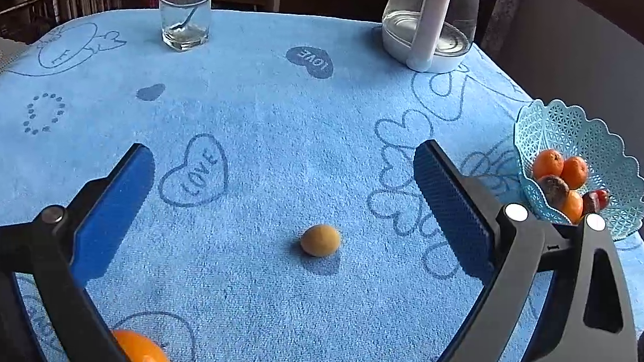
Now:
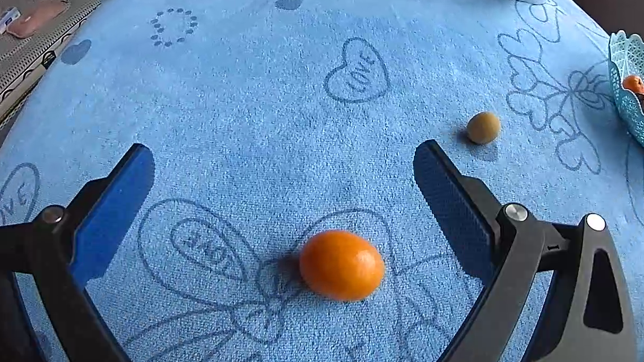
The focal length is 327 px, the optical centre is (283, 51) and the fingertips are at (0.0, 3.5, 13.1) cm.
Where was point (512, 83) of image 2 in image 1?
[380, 180]
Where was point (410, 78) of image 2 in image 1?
[252, 180]
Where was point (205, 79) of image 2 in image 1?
[57, 171]
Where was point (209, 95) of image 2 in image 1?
[58, 188]
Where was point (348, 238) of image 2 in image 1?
[138, 341]
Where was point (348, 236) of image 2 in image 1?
[139, 338]
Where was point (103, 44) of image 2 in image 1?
out of view
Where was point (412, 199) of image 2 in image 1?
[223, 310]
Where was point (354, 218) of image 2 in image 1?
[160, 320]
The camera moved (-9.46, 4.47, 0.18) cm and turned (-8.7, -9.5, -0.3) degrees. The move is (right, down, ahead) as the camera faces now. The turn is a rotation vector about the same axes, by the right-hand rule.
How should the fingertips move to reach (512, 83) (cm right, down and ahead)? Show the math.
Same point in image 1: (380, 180)
Lens distortion: too large to triangulate
Depth ≈ 26.6 cm
Right of the camera ≈ 22.8 cm
Down from the camera ≈ 3.2 cm
From the fingertips = (right, down, depth) − fingertips = (22.8, 3.2, 26.6) − (0.0, 3.5, 13.1) = (22.8, -0.3, 13.5) cm
Between the fingers? no
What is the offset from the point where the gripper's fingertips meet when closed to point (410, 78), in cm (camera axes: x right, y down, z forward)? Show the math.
Same point in image 1: (252, 180)
Lens distortion: too large to triangulate
Depth ≈ 27.4 cm
Right of the camera ≈ 11.2 cm
Down from the camera ≈ 2.4 cm
From the fingertips = (right, down, depth) − fingertips = (11.2, 2.4, 27.4) − (0.0, 3.5, 13.1) = (11.2, -1.1, 14.3) cm
Between the fingers? no
